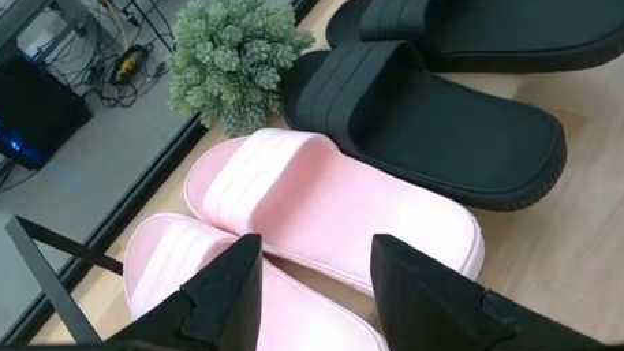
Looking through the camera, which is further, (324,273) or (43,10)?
(43,10)

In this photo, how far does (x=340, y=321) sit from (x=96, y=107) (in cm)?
254.6

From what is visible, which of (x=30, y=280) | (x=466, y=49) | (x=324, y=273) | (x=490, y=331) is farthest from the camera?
(x=30, y=280)

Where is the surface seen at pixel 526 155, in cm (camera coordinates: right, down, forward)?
(13.3, -1.3, 28.4)

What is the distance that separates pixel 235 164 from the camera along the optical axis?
35.7 centimetres

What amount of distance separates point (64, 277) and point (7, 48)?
2235mm

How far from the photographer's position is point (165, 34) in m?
2.530

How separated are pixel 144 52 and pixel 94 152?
0.680 metres

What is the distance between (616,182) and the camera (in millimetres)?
322

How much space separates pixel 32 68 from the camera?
6.977ft

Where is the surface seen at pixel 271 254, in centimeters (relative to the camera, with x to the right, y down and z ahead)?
(-3.1, 5.9, 32.5)

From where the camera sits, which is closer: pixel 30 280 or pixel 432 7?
pixel 432 7

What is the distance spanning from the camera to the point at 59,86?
225.8 cm

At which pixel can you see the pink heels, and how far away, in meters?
(305, 226), 0.325 meters

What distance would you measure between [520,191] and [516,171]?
1.3cm

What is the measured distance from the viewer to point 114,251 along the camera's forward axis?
0.493 meters

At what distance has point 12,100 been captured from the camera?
6.950ft

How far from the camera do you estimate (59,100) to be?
89.79 inches
